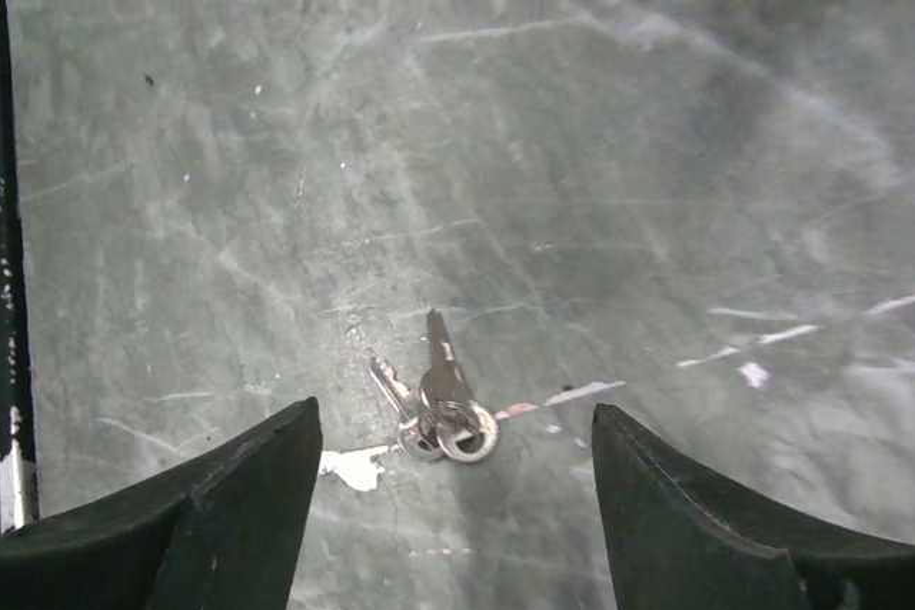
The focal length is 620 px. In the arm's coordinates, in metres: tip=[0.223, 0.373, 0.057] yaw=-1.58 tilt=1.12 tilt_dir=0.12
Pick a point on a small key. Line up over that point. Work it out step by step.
Small key: pixel (418, 446)
Going straight down, the gripper lands at: (497, 433)
Gap right in the image ≈ -0.027 m
Gap up in the image ≈ -0.003 m
Image right, in the arm's axes = (cos(yaw), sin(yaw)) = (cos(-1.58), sin(-1.58)) = (-0.009, -1.000)
Image up, in the arm's axes = (-sin(yaw), cos(yaw)) = (1.000, -0.009)
Move = gap right × image right + gap up × image up = -0.027 × (-0.009, -1.000) + (-0.003) × (1.000, -0.009) = (-0.003, 0.027) m
New position = tip + move = (0.223, 0.373) + (-0.003, 0.027) = (0.220, 0.400) m
Length of the move = √((-0.003)² + 0.027²) = 0.027 m
Lined up before moving (within 0.02 m)? 0.027 ≥ 0.02, so no
